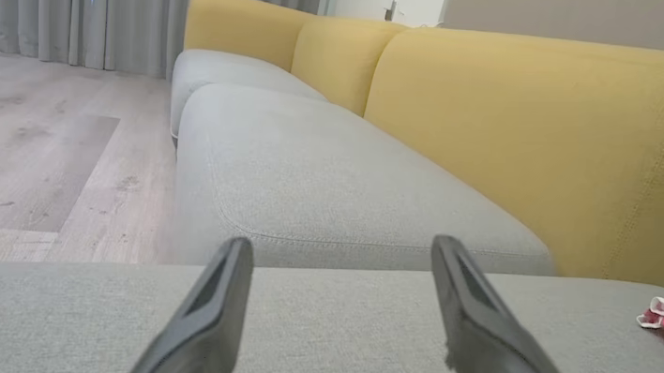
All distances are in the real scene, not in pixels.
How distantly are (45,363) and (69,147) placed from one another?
161.2 centimetres

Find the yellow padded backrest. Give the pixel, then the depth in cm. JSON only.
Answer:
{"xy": [564, 138], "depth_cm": 80.8}

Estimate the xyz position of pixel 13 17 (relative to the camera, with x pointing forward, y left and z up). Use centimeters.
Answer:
(296.3, 202.8, 108.0)

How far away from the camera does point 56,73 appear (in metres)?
2.726

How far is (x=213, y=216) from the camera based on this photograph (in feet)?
1.971

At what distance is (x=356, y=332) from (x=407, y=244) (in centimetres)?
31.9

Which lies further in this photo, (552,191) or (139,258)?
(139,258)

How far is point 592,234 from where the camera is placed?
0.729 m

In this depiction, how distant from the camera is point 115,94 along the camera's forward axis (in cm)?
255.1

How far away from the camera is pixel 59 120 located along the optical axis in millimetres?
1901

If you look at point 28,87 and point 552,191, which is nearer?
point 552,191

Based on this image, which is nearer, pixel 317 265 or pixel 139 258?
pixel 317 265

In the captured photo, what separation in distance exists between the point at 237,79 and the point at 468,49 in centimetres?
82.3

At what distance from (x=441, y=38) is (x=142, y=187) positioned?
0.995 m

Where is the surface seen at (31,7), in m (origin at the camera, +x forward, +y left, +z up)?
(2.968, 1.912, 1.144)

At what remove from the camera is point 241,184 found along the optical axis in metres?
0.654

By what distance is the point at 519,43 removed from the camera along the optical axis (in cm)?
102.7

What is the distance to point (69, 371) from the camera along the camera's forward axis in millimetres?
229
